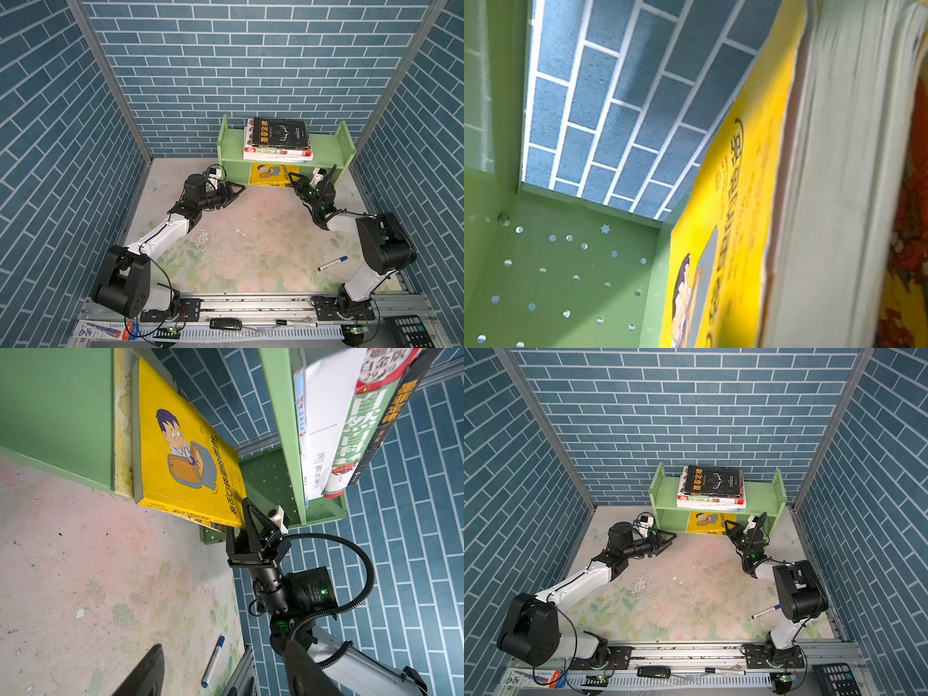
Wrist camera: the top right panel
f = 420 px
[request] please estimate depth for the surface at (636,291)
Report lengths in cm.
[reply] The surface at (636,291) sits 41.8 cm from the camera.
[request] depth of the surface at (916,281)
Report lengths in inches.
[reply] Measured from the camera, the surface at (916,281) is 4.2 in away.
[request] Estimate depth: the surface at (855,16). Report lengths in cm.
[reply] Relative to the camera, the surface at (855,16) sits at a depth of 9.7 cm.
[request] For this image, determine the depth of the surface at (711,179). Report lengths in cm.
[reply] In camera coordinates, the surface at (711,179) has a depth of 18.5 cm.
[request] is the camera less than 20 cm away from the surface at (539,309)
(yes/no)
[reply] No
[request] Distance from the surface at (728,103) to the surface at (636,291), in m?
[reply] A straight line from the surface at (636,291) to the surface at (728,103) would be 0.213 m long.
